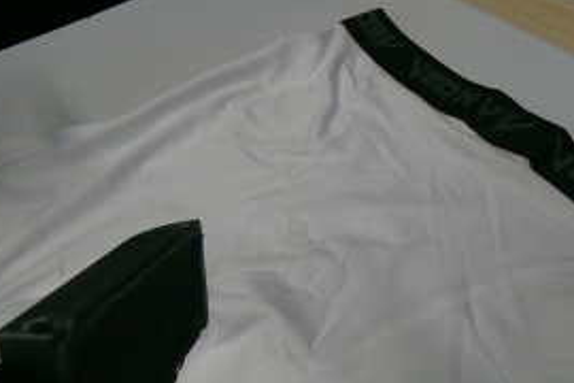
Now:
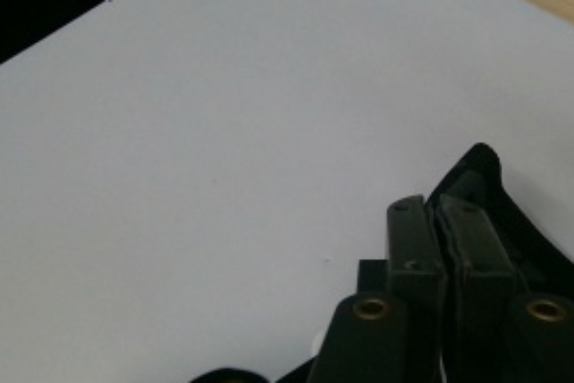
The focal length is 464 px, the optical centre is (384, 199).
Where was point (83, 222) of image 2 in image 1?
[199, 41]
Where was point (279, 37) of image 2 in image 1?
out of view
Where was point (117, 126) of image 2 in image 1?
[213, 12]
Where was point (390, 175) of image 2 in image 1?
[335, 25]
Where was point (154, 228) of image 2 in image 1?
[232, 41]
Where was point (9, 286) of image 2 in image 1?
[166, 59]
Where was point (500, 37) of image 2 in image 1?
out of view
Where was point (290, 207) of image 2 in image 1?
[292, 34]
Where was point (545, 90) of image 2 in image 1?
[403, 1]
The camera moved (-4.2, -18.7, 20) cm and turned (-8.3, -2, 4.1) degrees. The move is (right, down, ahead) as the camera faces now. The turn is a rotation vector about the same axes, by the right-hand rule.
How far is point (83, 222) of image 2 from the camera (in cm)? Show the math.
Match in image 1: (199, 41)
Lens distortion: small
Corrected for the turn = (199, 41) rotated by (8.3, 2, -4.1) degrees = (193, -21)
Shift in y = -21 − 222 = -243 px
Pixels from centre = -21 − 199 = -220 px
Depth = (focal length × move down − pixels from centre × move ahead) / shift = (464 × (-18.7) − (-220) × 20) / (-243) = (-8676.8 − (-4400)) / (-243) = -4276.8 / (-243) = 17.6 cm
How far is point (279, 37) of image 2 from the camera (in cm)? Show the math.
Match in image 1: out of view, so can't triangulate
Depth ≈ 20.5 cm
